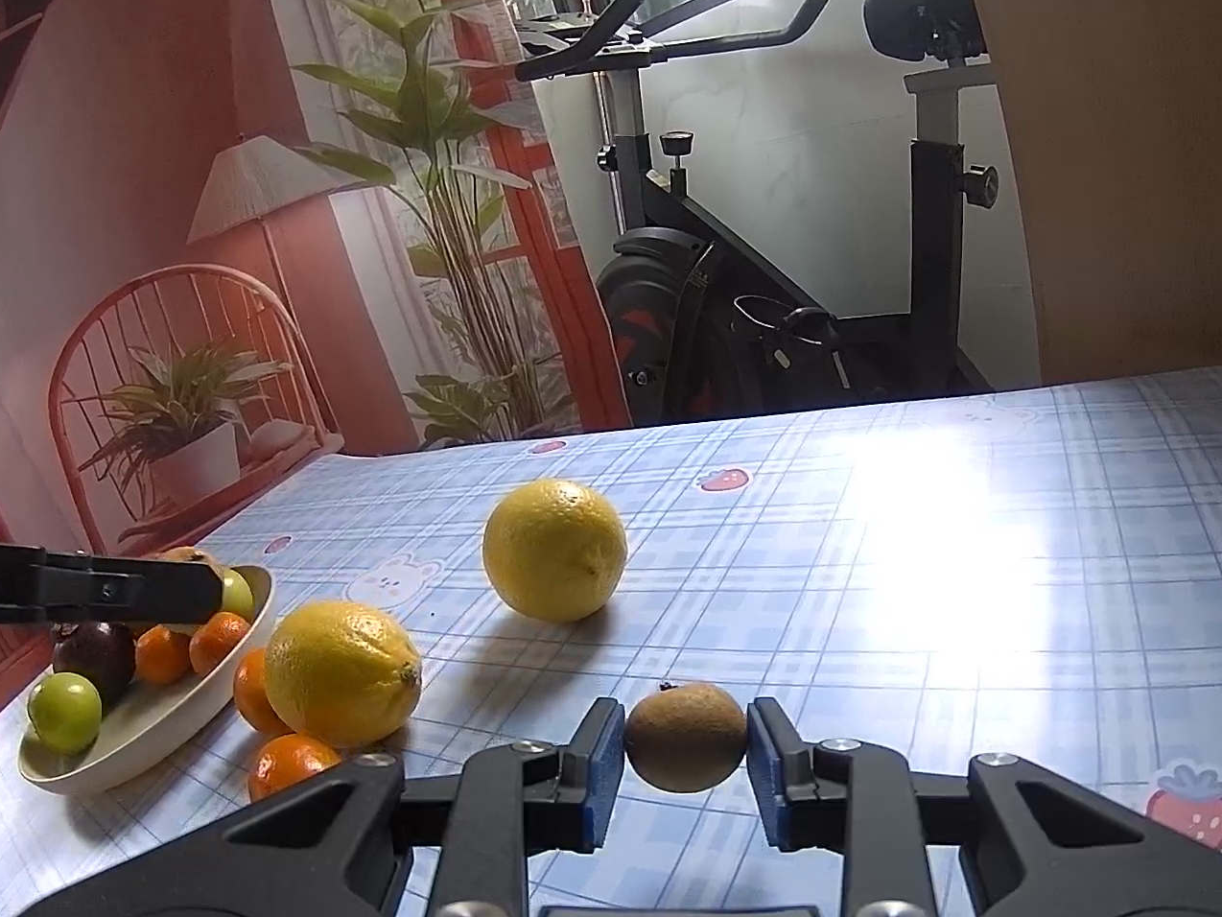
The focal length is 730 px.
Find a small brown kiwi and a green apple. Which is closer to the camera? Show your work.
Small brown kiwi: pixel (687, 734), depth ≈ 13.7 cm
Green apple: pixel (63, 703), depth ≈ 27.9 cm
Compare the depths: 13.7 < 27.9
Answer: small brown kiwi
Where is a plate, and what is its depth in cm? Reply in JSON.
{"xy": [144, 746], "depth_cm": 24.9}
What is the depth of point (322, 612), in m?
0.246
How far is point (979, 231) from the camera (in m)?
1.034
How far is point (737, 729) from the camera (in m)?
0.137
